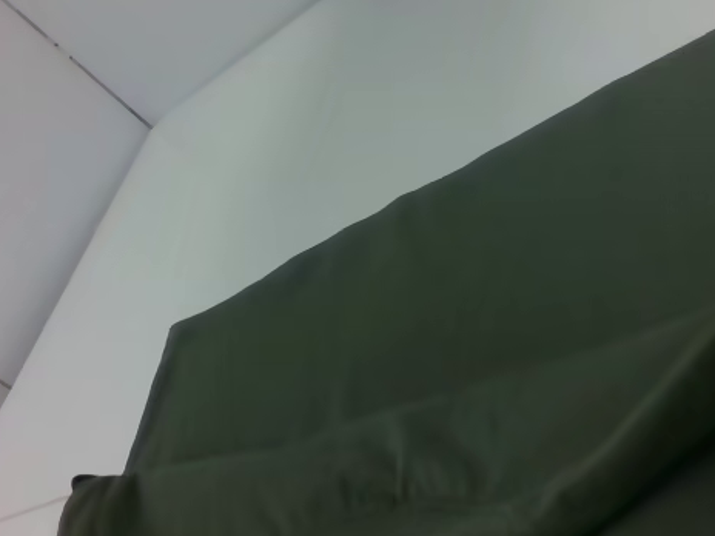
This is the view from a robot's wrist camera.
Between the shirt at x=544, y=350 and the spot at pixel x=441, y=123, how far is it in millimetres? 250
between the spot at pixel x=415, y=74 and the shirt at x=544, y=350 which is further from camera spot at pixel x=415, y=74
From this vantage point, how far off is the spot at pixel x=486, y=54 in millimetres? 645
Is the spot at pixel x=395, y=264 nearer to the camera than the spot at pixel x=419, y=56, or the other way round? spot at pixel x=395, y=264
